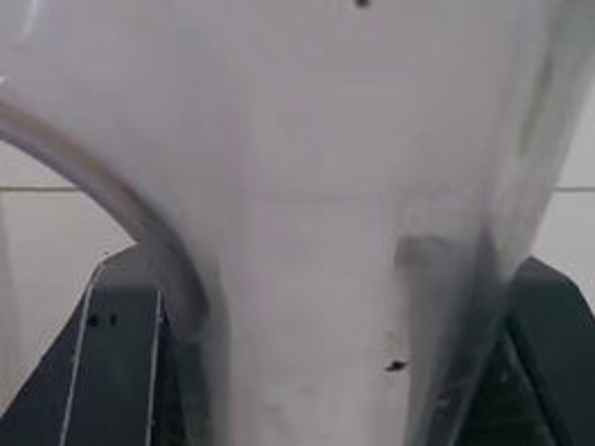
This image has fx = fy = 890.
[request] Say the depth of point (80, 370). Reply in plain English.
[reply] It's roughly 67 mm from the lens.
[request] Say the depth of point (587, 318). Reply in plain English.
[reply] It's roughly 76 mm from the lens.
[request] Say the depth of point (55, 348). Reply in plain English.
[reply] It's roughly 69 mm from the lens.
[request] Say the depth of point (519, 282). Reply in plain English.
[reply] It's roughly 78 mm from the lens.
